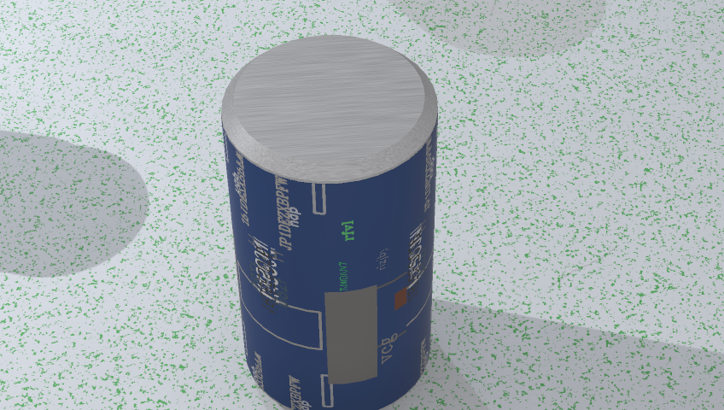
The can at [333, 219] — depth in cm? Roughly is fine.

46 centimeters.

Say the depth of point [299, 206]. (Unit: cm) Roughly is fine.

46 centimeters.

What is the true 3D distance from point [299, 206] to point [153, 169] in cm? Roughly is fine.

18 centimeters.

